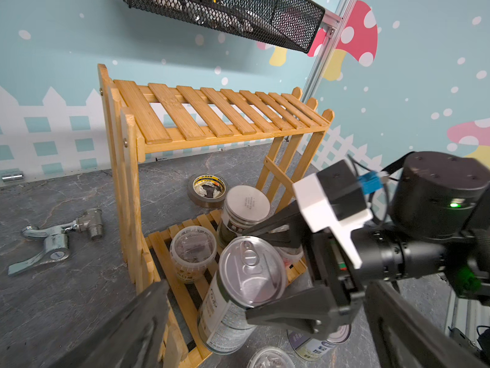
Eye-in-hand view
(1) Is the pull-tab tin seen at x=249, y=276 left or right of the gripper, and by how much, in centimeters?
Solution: 1.4 centimeters left
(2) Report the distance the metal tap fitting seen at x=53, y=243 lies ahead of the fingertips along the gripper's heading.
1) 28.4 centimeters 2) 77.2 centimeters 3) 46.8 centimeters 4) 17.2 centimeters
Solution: 4) 17.2 centimeters
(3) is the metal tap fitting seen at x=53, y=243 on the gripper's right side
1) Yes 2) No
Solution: 2) No
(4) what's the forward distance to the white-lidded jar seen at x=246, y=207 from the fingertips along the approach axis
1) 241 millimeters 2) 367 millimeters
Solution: 1) 241 millimeters
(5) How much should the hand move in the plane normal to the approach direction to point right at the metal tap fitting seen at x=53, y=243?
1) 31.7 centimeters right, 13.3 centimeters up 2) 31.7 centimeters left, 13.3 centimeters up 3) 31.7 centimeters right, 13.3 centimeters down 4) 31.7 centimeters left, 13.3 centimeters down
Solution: 4) 31.7 centimeters left, 13.3 centimeters down
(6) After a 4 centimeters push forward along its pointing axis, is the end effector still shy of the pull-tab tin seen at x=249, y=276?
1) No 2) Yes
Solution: 2) Yes
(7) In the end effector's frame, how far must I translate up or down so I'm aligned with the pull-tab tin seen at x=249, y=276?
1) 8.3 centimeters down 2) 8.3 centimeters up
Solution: 1) 8.3 centimeters down
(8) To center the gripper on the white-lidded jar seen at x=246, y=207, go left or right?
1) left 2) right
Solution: 1) left
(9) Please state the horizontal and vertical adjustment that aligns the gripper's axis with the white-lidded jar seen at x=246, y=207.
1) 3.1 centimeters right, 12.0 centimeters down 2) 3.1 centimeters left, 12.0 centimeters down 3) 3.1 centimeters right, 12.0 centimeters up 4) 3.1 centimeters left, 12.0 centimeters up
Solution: 2) 3.1 centimeters left, 12.0 centimeters down
